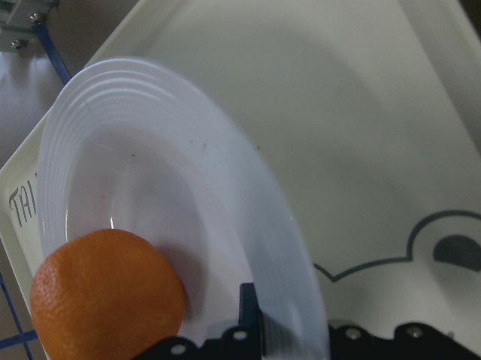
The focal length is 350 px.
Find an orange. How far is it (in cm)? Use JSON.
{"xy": [107, 299], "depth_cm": 14.9}
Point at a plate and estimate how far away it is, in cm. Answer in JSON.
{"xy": [140, 157], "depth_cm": 17.0}
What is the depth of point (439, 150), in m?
0.13
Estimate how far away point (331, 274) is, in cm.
16.3
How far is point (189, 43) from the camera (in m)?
0.19
